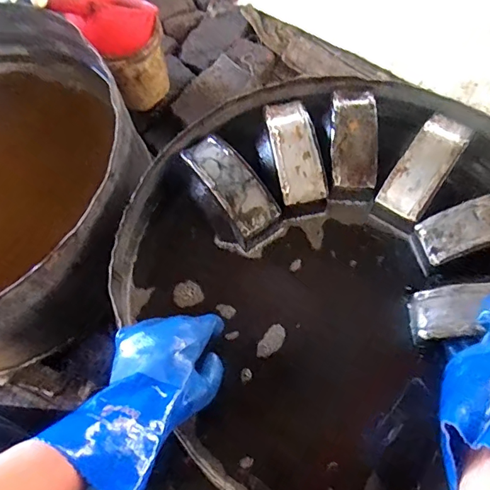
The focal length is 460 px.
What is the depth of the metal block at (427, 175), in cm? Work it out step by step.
Edges: (457, 122), (387, 231)
Real size: about 16.9 cm
Size in pixels = sqrt((457 - 387)^2 + (231 - 122)^2) = 130 px
Depth = focal length * real size / size in pixels = 460 * 16.9 / 130 = 59.8 cm
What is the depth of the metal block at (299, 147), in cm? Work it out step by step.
Edges: (284, 103), (307, 202)
Real size: about 13.6 cm
Size in pixels = sqrt((307 - 284)^2 + (202 - 103)^2) = 102 px
Depth = focal length * real size / size in pixels = 460 * 13.6 / 102 = 61.3 cm
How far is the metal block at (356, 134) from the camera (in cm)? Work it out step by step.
Edges: (353, 92), (353, 189)
Real size: about 13.1 cm
Size in pixels = 189 - 92 = 97 px
Depth = focal length * real size / size in pixels = 460 * 13.1 / 97 = 62.1 cm
